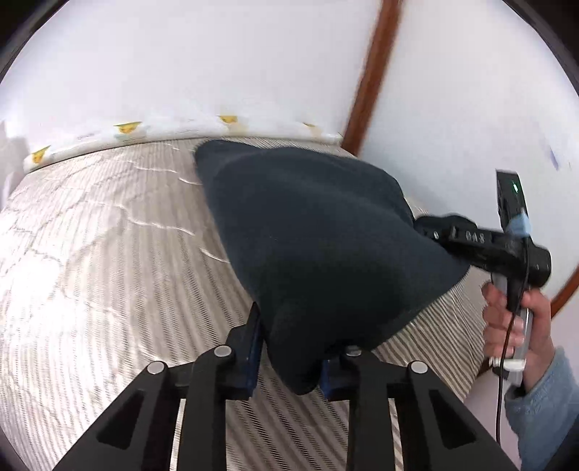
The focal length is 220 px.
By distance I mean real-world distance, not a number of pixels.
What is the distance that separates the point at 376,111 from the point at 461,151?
0.308 m

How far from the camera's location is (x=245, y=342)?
85 millimetres

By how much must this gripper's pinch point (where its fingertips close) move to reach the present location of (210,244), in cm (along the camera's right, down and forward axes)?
(-7.2, -4.1, 7.4)

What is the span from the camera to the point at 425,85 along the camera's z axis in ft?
1.458

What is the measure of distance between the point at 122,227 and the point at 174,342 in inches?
5.74

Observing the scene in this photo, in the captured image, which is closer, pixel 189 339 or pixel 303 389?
pixel 303 389

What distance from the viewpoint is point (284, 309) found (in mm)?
98

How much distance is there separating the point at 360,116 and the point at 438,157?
28.8cm

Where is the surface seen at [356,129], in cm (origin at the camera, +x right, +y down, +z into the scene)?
(23.6, -40.8, 65.5)

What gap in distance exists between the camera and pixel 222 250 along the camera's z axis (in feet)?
0.665

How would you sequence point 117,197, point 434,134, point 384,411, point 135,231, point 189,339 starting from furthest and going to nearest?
point 434,134 > point 117,197 > point 135,231 > point 189,339 > point 384,411

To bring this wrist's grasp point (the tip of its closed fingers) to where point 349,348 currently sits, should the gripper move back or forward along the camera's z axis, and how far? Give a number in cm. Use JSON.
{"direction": "back", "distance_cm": 4.9}

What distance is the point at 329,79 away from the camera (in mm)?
523

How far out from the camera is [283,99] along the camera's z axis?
0.514 metres

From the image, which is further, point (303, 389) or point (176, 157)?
point (176, 157)

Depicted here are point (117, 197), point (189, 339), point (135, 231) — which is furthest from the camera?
point (117, 197)

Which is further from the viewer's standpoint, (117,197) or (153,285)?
(117,197)

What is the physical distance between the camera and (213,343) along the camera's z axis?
0.137 metres

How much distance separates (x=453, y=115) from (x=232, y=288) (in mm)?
737

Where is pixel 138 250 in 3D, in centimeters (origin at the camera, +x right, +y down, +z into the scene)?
(-13.8, 0.0, 17.6)

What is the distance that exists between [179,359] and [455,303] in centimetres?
30.9

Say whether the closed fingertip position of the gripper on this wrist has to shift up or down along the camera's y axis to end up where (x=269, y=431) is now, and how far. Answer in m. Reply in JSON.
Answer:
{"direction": "down", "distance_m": 0.072}

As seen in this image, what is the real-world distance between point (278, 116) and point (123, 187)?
1.509 ft

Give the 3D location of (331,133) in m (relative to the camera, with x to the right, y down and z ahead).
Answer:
(0.140, -0.366, 0.624)

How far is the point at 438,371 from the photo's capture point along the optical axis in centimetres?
15.0

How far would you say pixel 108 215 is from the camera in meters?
0.199

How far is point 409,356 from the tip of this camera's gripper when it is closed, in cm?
12.7
